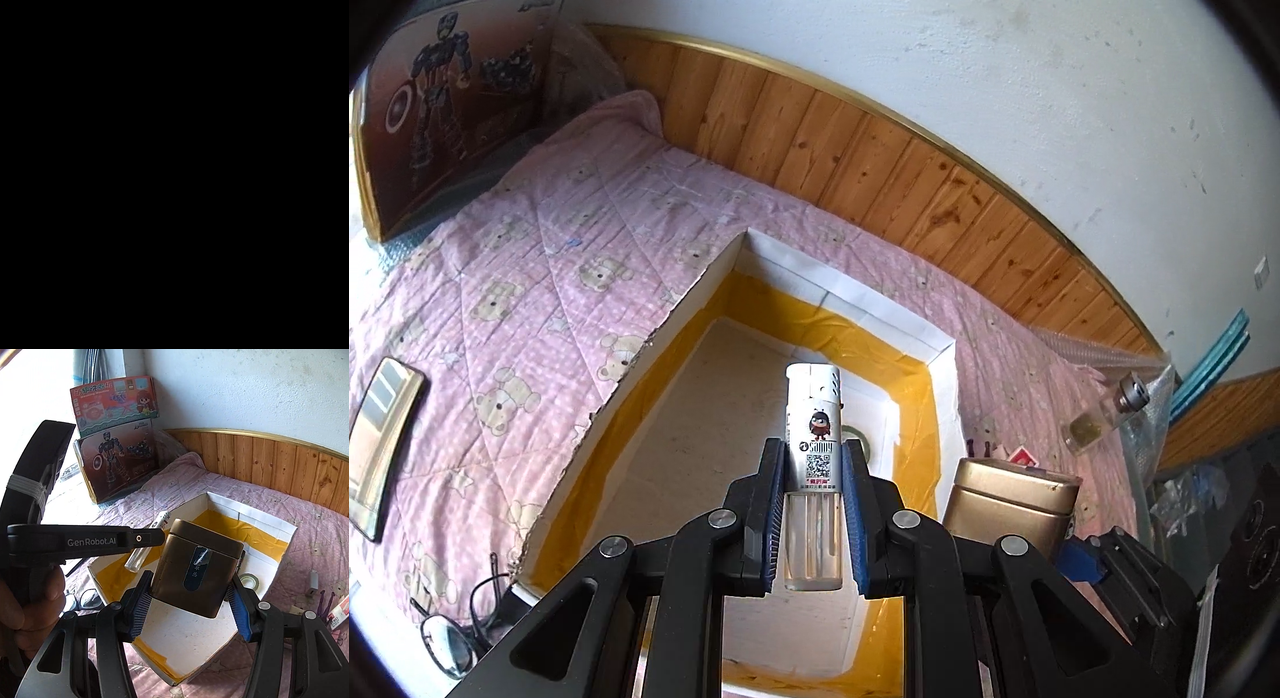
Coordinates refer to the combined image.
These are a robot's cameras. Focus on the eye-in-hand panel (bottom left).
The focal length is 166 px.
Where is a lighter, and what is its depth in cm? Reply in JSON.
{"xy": [138, 559], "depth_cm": 18.0}
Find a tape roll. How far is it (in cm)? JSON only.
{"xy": [249, 580], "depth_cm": 31.0}
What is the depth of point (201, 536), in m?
0.10
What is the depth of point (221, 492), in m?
0.62
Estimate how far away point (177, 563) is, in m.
0.10
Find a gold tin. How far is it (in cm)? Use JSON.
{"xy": [197, 566], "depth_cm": 9.4}
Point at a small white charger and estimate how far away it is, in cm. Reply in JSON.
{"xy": [314, 582], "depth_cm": 25.5}
